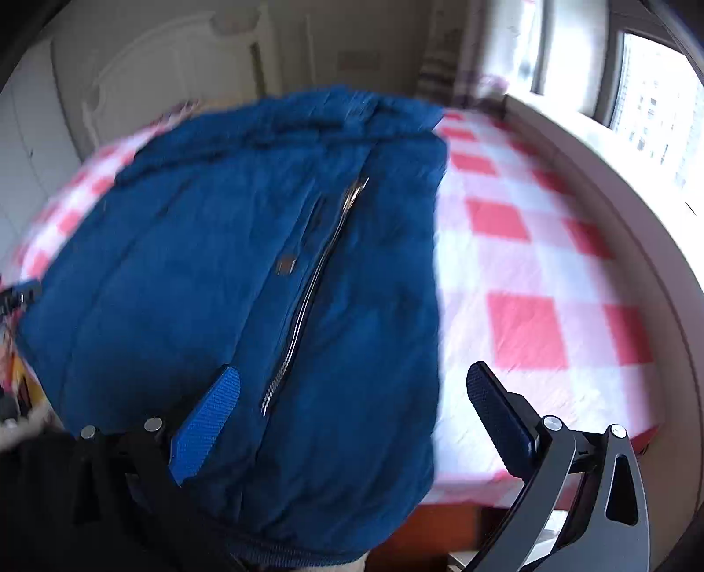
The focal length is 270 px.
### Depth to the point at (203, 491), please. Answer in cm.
8.4 cm.

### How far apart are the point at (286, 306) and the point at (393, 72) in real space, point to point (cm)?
120.8 cm.

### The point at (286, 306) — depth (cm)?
14.2 cm.

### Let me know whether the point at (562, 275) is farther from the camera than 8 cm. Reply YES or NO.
YES.

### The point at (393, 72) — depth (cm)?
87.3 cm.

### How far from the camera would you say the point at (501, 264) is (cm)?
17.5 cm.

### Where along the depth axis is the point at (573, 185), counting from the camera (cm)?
24.8 cm.

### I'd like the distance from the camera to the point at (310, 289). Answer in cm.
14.9 cm.

